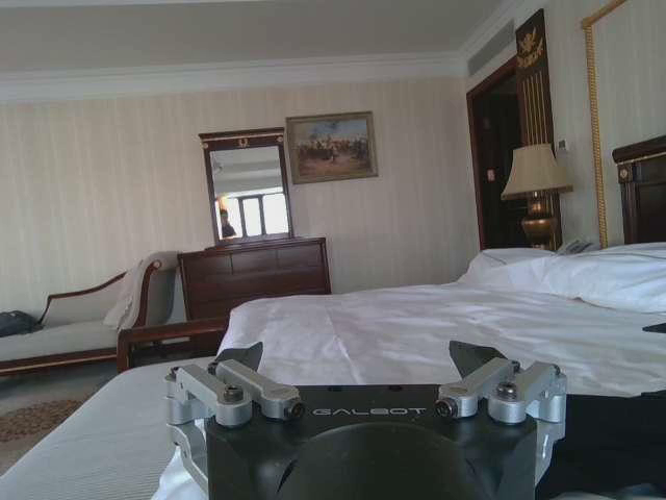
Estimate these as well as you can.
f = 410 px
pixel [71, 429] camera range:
1.1 metres
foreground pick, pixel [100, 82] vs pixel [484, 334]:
Pixel [484, 334]
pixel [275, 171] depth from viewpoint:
3.7 metres
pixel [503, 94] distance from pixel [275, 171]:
2.2 metres
